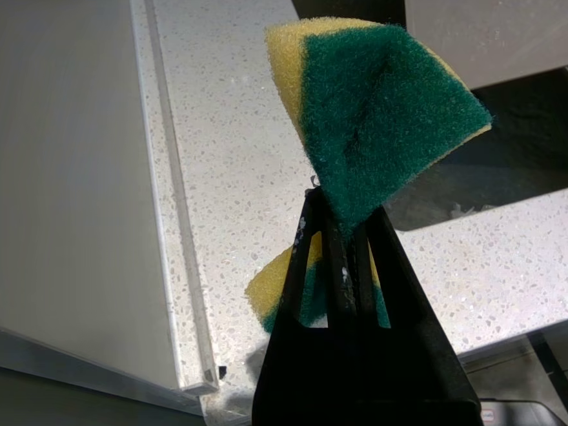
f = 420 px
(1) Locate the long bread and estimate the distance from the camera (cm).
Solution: I'd need a view that shows the long bread, and this one doesn't.
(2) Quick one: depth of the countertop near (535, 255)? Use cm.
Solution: approx. 34.0 cm
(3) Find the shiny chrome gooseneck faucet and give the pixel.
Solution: I can't spot any shiny chrome gooseneck faucet.
